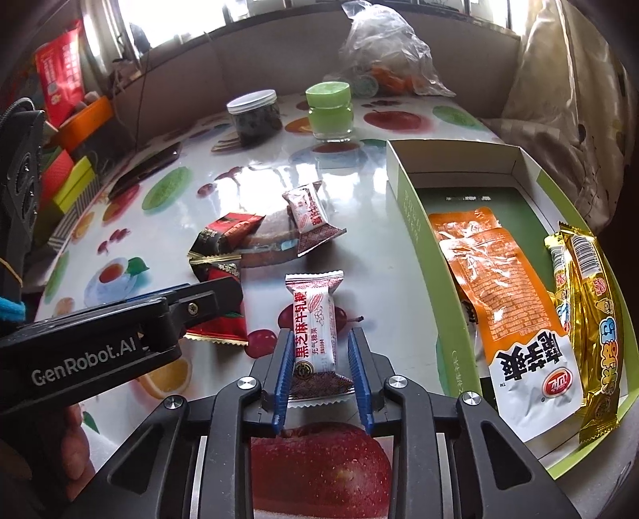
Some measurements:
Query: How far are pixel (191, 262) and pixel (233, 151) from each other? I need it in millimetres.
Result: 209 millimetres
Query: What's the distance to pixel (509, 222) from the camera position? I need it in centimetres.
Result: 15.1 centimetres
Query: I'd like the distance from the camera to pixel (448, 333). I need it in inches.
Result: 4.2 inches
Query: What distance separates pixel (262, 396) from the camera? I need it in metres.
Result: 0.073 metres
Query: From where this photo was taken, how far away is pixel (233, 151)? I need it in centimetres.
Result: 28.8 centimetres
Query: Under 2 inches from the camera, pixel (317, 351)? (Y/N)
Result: N
